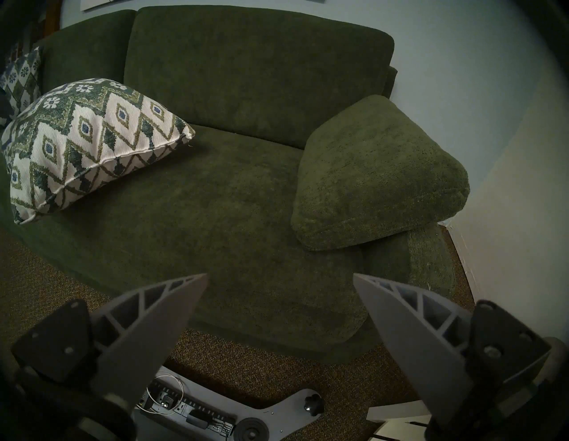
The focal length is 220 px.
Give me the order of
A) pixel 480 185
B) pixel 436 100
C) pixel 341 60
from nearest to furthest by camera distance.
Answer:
pixel 341 60 < pixel 436 100 < pixel 480 185

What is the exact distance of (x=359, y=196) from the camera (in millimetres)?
324

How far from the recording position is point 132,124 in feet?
1.436

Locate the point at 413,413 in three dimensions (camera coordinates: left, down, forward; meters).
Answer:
(-0.343, 0.505, 0.435)

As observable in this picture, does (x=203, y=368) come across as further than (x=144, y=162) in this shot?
Yes

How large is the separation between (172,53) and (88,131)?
0.507 metres

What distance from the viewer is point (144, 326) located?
0.216 ft

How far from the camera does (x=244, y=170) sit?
1.933 ft

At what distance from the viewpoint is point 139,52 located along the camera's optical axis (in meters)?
0.689

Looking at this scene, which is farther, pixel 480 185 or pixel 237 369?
pixel 480 185

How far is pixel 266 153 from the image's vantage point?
691 mm

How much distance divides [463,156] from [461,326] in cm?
148.3

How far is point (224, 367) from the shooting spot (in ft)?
2.283

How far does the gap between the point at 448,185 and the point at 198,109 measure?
0.798 m

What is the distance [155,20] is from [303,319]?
109.2cm

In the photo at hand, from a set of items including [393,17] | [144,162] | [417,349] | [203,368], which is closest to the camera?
[417,349]

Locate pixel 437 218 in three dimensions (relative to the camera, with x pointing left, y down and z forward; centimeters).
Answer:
(-24.0, -0.1, 30.8)

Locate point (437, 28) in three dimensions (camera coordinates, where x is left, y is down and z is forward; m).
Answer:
(-0.696, -0.848, 0.716)

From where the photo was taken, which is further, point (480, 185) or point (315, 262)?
point (480, 185)

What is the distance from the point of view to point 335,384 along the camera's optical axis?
2.309 feet

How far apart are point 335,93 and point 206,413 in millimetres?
1018

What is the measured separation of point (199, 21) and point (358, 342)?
109.2 centimetres

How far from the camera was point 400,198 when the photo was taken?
0.300 m
